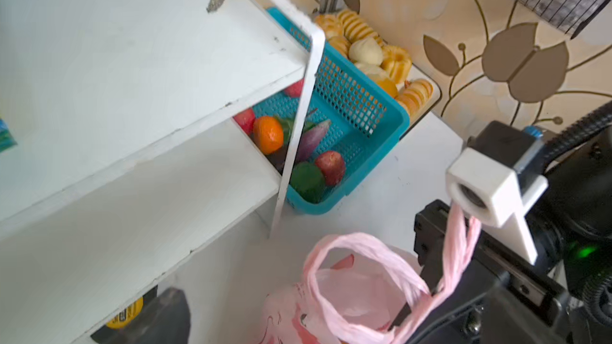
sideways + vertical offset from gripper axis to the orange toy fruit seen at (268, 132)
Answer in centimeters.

left 10.5 centimeters / down 15.6 centimeters

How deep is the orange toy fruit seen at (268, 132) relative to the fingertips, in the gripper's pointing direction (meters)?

0.402 meters

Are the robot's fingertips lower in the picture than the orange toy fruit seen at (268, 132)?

yes

